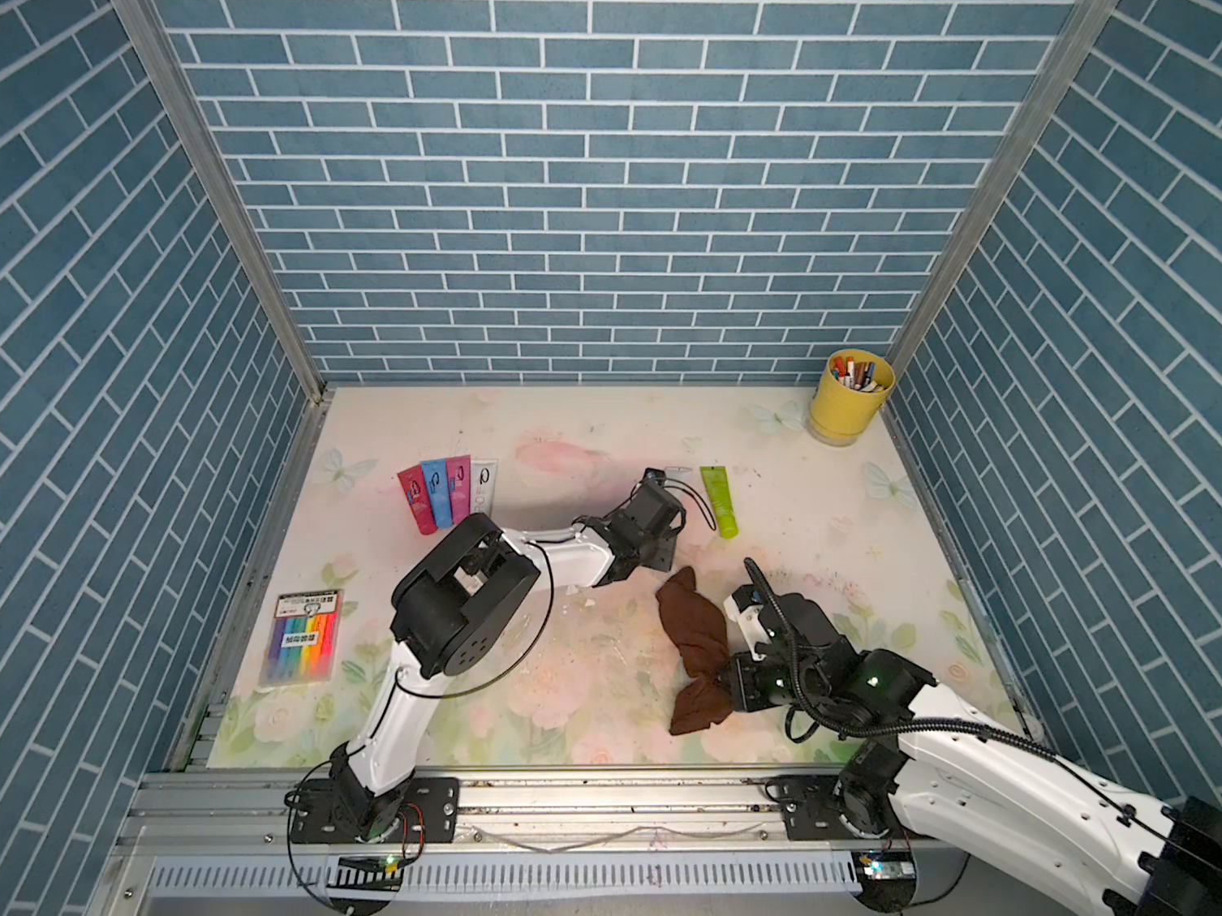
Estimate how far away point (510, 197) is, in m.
0.955
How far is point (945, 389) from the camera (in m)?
1.074
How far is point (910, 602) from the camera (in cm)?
94.6
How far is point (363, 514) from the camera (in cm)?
103.2
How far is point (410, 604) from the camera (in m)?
0.557
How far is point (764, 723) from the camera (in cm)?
82.4
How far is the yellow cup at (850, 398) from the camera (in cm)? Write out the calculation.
Real span ~ 18.6 cm
Edge pixels: (834, 447), (866, 349)
Span in pixels = sqrt((866 - 834)**2 + (447 - 349)**2) = 103 px
Focal length ~ 600 px
Distance = focal length * real span / span in pixels = 600 * 18.6 / 103 = 108.3 cm
